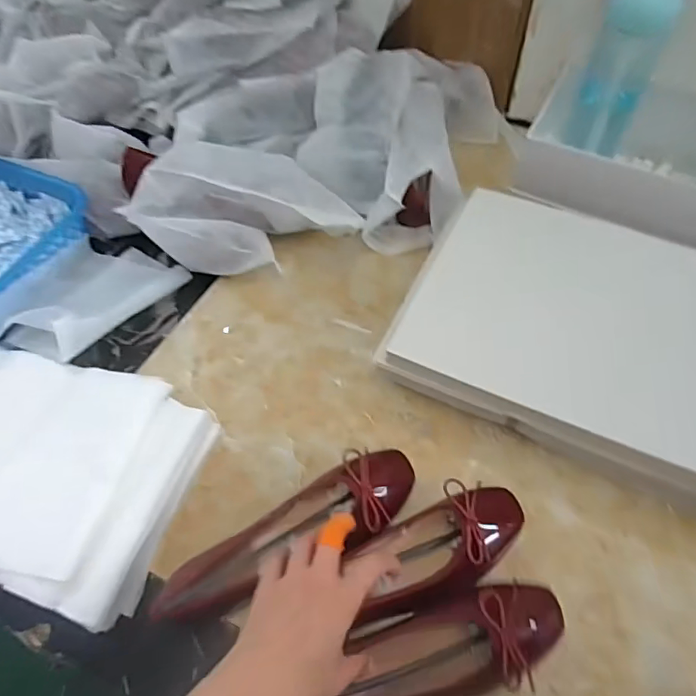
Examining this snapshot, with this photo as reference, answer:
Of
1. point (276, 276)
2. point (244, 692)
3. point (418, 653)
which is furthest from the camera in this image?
point (276, 276)

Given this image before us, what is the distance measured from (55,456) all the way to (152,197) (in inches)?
11.98

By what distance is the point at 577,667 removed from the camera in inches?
16.54

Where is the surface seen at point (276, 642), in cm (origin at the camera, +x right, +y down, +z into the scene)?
(-4.8, 20.2, 35.4)

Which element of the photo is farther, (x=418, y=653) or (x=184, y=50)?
(x=184, y=50)

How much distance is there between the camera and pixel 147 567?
0.478m

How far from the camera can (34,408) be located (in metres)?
0.555

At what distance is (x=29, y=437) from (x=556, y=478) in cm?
53.6

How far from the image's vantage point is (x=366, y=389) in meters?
0.571

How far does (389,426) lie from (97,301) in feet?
1.318

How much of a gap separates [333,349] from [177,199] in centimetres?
25.9

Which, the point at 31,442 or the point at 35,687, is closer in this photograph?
the point at 31,442

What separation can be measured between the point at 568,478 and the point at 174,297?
0.528m

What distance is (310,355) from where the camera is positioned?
0.597 meters

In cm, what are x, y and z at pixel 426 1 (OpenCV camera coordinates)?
(12.1, -52.3, 76.7)

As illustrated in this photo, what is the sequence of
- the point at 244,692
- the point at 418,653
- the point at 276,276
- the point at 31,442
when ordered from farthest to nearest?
the point at 276,276 > the point at 31,442 > the point at 418,653 > the point at 244,692

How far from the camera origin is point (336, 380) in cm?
57.9

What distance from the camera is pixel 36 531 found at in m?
0.483

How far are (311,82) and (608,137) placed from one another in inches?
16.59

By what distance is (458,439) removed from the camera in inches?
21.05

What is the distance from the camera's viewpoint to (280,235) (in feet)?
2.214

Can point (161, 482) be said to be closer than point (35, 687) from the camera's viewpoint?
Yes

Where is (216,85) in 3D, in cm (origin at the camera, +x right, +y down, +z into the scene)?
(-17.8, -36.1, 71.6)
